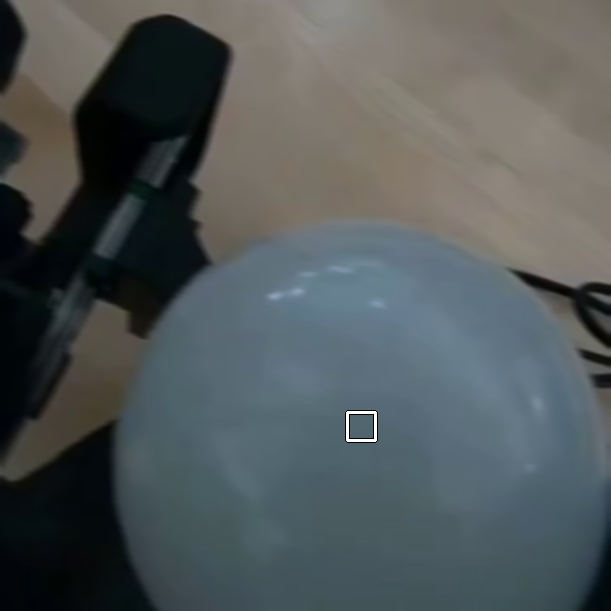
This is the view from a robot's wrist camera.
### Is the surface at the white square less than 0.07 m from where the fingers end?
yes

